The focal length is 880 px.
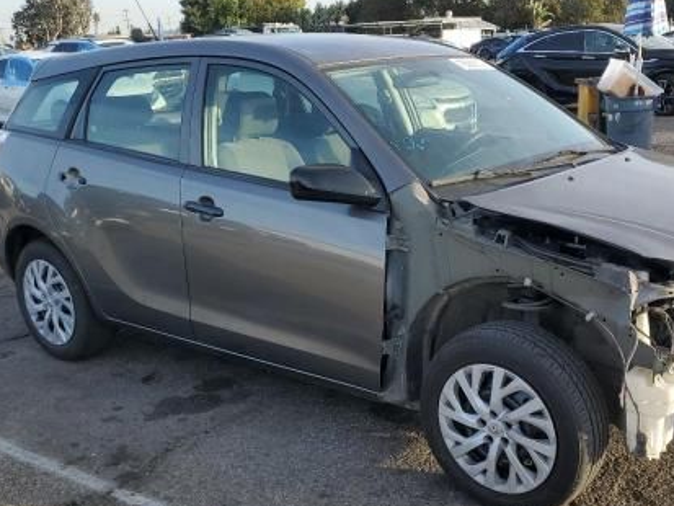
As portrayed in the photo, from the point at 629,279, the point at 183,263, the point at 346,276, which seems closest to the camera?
the point at 629,279

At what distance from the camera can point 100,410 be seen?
4.57 m

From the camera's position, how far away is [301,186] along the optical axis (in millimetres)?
3608

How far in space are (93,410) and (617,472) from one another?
8.58 feet

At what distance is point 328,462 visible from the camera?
12.5ft

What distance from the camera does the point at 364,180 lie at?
3.54 m

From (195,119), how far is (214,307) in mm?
905

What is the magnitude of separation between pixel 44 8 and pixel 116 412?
3304 inches

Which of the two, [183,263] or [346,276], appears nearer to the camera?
[346,276]

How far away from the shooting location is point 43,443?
4253 millimetres

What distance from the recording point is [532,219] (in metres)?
3.18

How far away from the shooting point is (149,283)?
455 centimetres

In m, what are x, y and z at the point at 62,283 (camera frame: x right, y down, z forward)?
(-1.54, 0.17, 5.10)

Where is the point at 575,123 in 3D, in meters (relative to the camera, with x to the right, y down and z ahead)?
(1.25, -0.68, 4.60)

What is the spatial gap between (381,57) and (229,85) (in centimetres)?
73

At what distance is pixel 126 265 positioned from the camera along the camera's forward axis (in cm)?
463

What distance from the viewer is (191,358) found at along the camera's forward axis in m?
5.20

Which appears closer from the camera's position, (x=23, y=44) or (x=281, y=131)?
(x=281, y=131)

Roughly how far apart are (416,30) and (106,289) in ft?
134

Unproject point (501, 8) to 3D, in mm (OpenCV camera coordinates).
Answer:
(14393, -21245, 77312)

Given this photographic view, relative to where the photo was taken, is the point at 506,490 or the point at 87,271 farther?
the point at 87,271

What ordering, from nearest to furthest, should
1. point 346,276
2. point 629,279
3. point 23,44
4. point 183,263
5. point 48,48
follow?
point 629,279 < point 346,276 < point 183,263 < point 48,48 < point 23,44

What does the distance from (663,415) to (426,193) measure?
1226 mm
